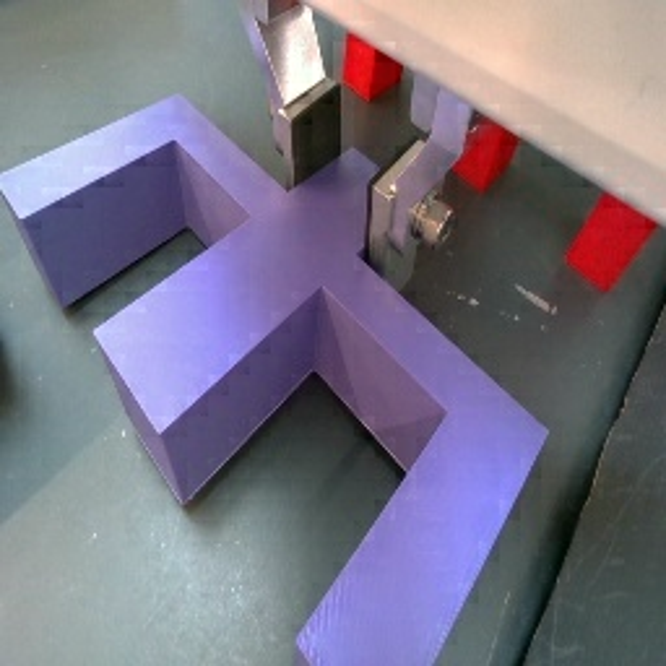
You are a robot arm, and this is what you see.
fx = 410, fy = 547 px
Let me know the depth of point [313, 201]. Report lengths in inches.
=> 5.4 inches
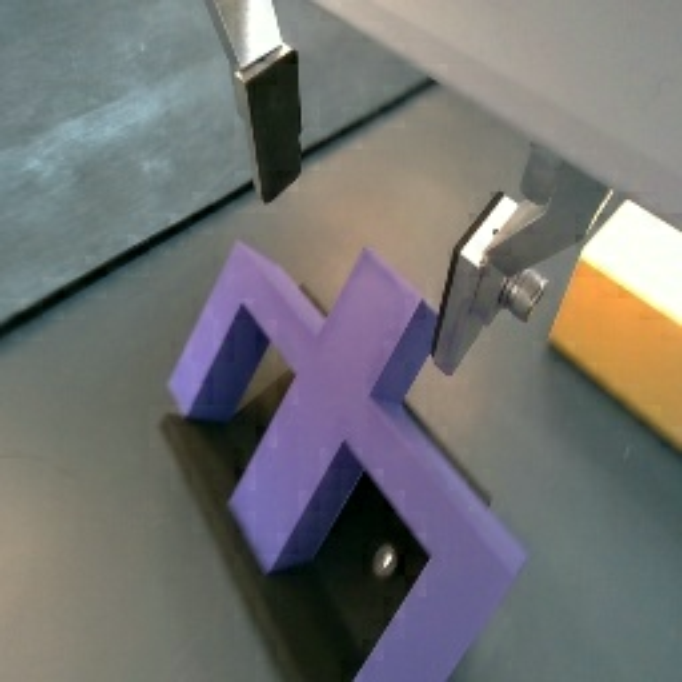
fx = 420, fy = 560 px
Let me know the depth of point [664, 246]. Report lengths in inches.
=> 8.5 inches
